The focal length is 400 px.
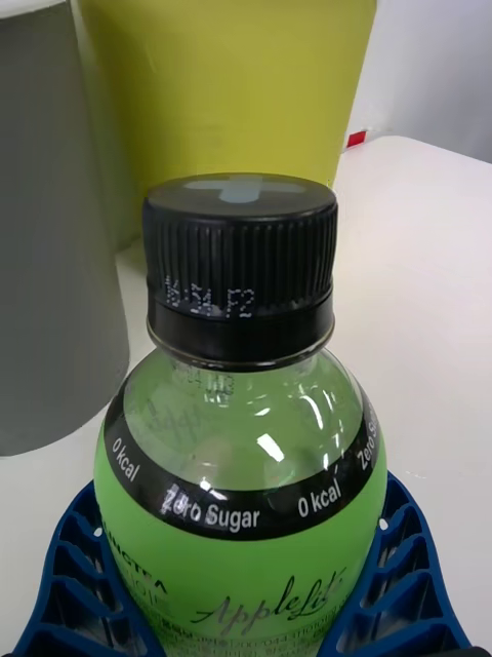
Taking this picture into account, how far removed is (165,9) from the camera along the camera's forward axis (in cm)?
19.5

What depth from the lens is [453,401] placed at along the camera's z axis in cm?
29.6

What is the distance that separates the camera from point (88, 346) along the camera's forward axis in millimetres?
251

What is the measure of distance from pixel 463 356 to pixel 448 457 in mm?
98

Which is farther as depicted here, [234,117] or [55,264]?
[234,117]

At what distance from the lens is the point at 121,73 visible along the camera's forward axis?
235 millimetres

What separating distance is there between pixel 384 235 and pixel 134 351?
0.30 meters

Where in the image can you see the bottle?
[240, 451]

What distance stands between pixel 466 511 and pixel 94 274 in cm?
26.2

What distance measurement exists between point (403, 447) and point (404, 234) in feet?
0.88

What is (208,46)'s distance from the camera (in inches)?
8.13

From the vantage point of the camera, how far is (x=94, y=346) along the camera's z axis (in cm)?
25.7

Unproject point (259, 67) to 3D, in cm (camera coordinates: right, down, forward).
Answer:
(0.8, -14.4, 21.8)

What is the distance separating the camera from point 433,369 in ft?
1.04

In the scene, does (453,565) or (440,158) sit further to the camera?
(440,158)

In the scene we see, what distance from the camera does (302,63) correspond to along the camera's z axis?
0.23m

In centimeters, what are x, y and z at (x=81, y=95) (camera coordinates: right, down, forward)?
(-7.7, -11.1, 19.0)

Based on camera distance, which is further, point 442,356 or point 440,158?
point 440,158
